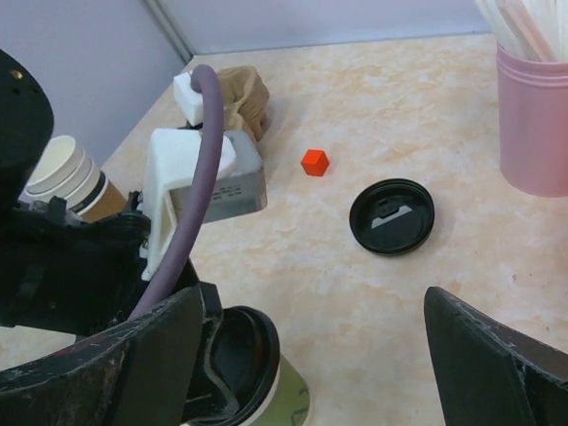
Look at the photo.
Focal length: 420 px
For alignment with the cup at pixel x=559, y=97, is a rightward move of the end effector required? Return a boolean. true
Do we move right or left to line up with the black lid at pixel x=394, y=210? right
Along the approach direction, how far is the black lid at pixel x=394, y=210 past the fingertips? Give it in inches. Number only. 9.7
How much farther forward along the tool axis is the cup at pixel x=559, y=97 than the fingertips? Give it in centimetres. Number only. 22.7
